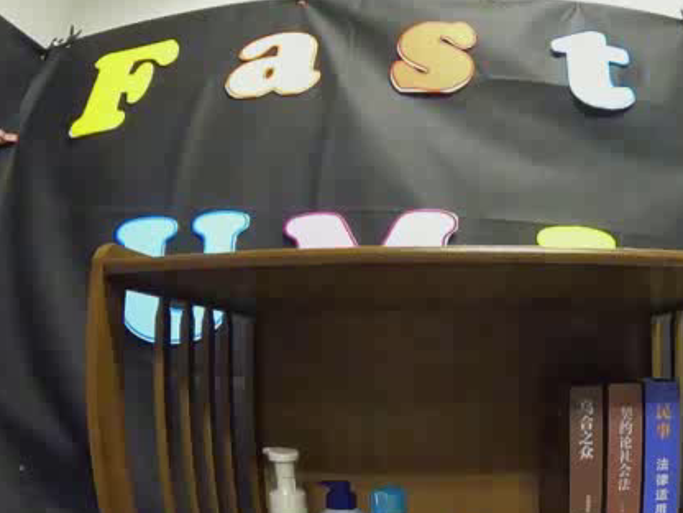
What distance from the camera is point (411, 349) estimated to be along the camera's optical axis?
26.82 inches

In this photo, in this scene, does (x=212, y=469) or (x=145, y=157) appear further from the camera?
(x=145, y=157)

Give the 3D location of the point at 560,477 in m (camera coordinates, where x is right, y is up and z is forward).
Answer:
(0.223, -0.265, 0.484)

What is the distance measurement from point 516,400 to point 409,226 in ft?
1.666

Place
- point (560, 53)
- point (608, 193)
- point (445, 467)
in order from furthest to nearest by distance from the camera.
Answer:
point (560, 53)
point (608, 193)
point (445, 467)

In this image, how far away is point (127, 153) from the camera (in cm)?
125.1

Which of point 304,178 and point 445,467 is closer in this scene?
point 445,467

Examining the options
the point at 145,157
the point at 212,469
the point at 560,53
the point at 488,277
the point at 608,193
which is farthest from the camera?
the point at 145,157

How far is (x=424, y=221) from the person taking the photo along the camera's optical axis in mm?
1046

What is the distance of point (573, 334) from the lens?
0.638 meters

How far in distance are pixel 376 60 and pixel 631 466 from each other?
1.104 metres

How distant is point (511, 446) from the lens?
0.616 metres

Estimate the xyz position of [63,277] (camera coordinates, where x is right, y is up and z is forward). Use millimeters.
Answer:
(-687, -16, 1188)

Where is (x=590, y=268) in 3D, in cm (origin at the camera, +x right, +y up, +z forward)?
(17.7, -0.6, 35.8)

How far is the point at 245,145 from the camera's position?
1187 mm

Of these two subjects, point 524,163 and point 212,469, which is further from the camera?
point 524,163

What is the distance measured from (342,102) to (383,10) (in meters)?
0.349

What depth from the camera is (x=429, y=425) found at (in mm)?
649

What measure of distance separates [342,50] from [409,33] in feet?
0.536

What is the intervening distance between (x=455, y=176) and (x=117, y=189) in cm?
78.9

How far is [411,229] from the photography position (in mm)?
1046

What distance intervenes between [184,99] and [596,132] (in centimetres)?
96.8

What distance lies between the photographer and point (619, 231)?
96.4 centimetres
